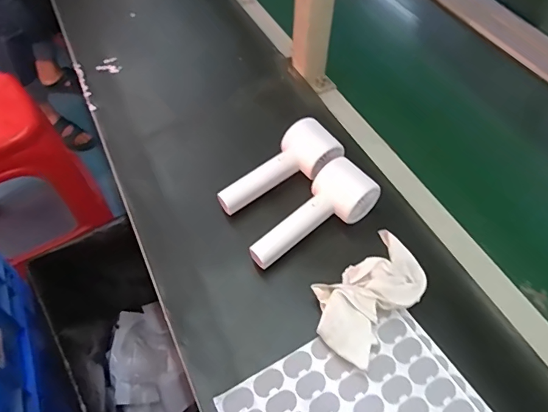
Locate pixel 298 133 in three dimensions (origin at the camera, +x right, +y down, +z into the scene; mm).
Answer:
(30, -88, 527)

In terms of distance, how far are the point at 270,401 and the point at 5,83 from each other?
1136 mm

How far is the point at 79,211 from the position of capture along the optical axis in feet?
4.047

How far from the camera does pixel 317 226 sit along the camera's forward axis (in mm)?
487

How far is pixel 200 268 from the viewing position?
0.651m

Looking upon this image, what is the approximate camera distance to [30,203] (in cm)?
164.2

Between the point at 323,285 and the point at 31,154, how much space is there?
0.920 metres

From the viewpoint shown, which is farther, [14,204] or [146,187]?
[14,204]

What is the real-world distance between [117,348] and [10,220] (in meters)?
0.911

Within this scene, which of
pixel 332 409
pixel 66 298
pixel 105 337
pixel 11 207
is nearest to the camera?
pixel 332 409

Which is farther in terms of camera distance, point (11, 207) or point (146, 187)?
point (11, 207)

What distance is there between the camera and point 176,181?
0.617 m

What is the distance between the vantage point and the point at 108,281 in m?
0.977

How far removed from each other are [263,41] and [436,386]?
0.547 m

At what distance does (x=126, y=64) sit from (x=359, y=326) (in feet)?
2.184

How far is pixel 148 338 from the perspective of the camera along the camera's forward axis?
1066 mm

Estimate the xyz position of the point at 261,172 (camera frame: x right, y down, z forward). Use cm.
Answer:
(-1.5, -3.9, 51.5)

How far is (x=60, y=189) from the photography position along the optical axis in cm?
115.8

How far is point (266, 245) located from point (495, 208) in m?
0.467

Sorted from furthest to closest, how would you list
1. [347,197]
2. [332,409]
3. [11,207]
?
1. [11,207]
2. [347,197]
3. [332,409]

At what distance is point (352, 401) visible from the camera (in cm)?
39.5

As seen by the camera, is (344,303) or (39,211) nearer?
(344,303)

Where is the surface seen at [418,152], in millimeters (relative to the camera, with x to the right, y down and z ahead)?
(261, -96, 784)
